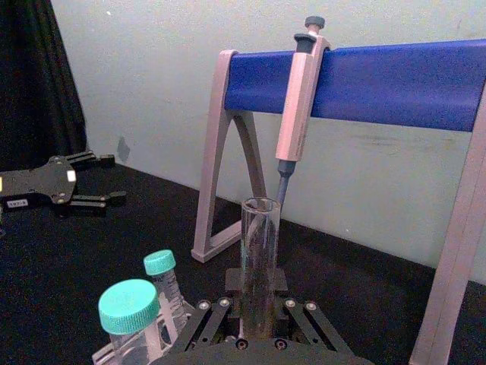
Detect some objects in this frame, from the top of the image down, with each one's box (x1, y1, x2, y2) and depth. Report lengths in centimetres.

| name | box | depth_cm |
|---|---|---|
| black curtain | [0, 0, 86, 171] | 87.3 |
| pipette | [276, 16, 330, 206] | 27.1 |
| plastic tube with turquoise cap | [144, 249, 187, 344] | 21.0 |
| plastic tube with turquoise cap | [98, 279, 162, 365] | 16.8 |

